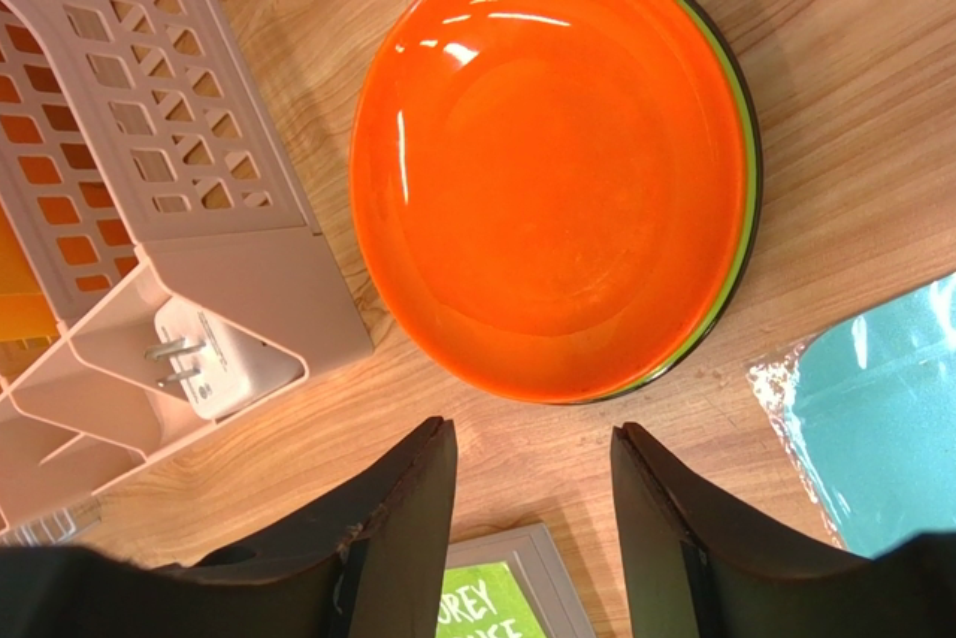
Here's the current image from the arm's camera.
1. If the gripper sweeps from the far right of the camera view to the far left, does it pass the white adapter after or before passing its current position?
After
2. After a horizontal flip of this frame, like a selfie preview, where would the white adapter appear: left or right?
Right
